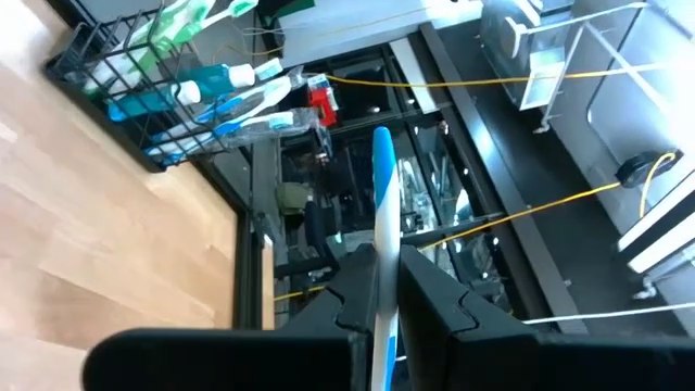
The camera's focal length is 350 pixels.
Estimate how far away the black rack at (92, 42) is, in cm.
36.3
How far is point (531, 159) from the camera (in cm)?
360.7
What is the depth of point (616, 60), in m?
2.778
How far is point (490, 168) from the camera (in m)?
3.635
